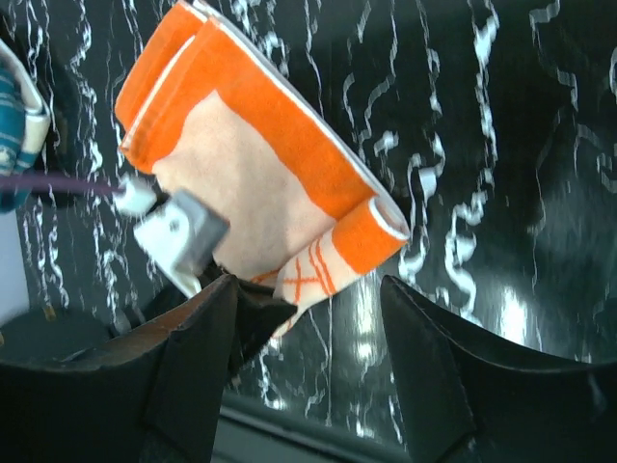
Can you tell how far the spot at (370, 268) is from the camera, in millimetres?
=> 314 millimetres
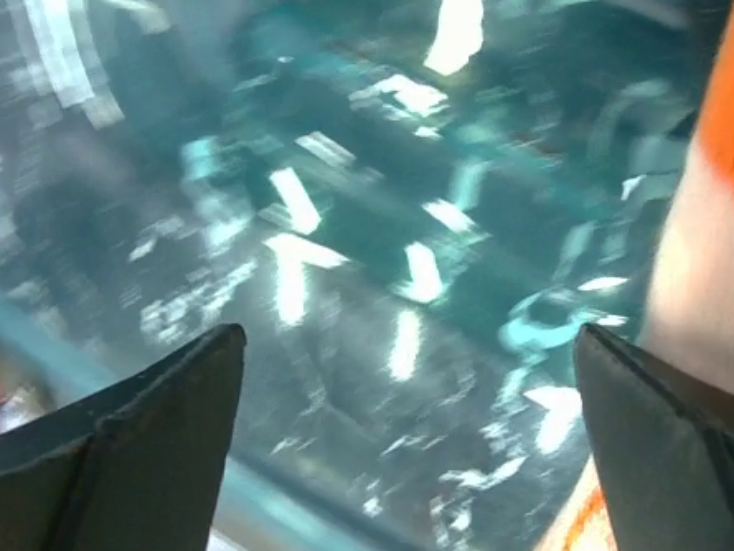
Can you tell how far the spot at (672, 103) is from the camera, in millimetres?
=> 141 millimetres
